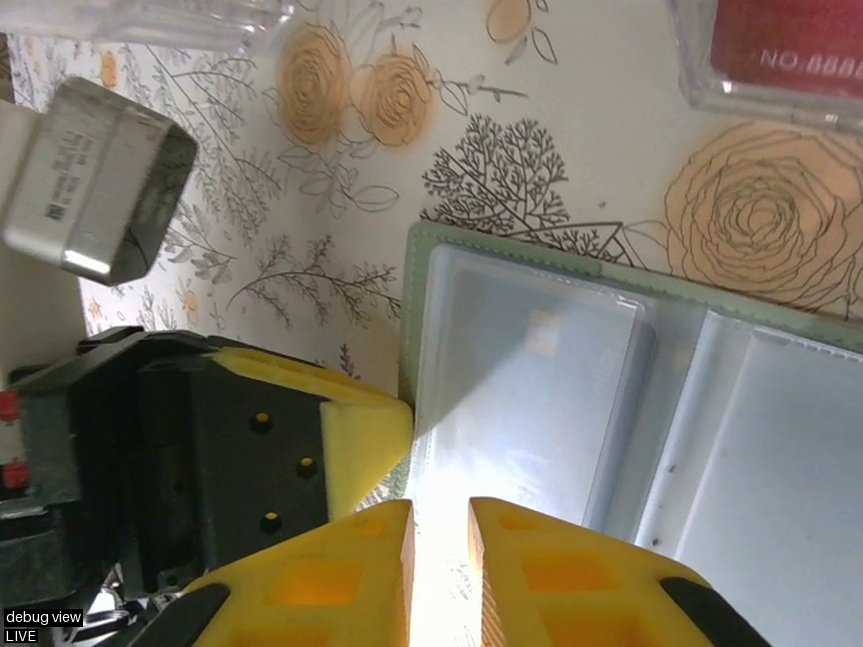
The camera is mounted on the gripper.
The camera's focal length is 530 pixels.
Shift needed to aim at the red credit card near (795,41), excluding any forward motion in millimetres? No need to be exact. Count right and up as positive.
56, 77

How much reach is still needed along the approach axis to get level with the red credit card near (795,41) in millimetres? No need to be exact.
24

